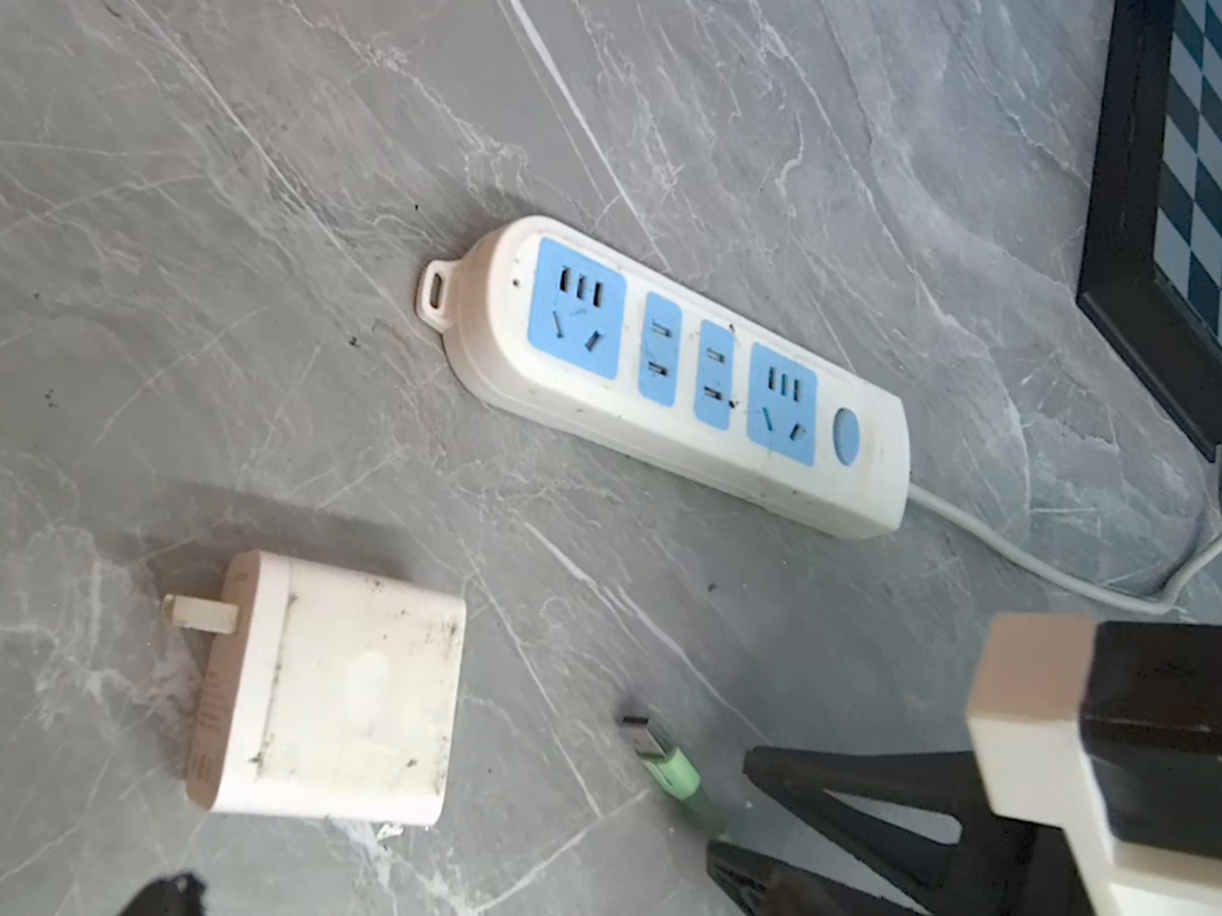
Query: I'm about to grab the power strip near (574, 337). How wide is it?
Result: 5.5cm, roughly.
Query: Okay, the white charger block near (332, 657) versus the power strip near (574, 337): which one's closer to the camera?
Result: It looks like the white charger block is nearer.
